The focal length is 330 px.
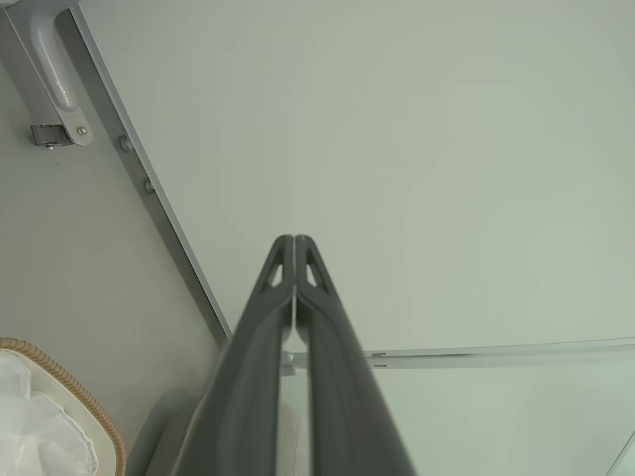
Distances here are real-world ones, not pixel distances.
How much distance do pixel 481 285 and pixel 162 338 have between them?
713 millimetres

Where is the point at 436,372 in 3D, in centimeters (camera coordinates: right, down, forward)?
(31.7, 35.7, 89.4)

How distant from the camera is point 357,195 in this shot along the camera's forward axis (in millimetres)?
624

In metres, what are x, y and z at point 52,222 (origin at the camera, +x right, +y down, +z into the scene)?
(-0.429, -0.025, 0.475)

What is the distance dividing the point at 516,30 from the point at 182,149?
565 millimetres

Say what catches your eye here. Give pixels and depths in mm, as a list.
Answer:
- basket [60, 384]: 334 mm

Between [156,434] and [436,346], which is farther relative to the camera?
[436,346]

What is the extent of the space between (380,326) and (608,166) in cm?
53.3

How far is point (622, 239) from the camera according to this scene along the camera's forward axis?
1.998ft

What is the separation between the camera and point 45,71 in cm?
40.0

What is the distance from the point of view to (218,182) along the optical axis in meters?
0.628

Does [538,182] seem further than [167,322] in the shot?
No

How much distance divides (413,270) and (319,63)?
0.451m

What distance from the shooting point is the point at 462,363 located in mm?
873

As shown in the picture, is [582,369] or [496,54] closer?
[496,54]

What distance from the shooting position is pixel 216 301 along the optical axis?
2.671 feet

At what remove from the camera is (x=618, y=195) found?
0.564 meters

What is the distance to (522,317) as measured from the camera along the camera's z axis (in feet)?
2.482
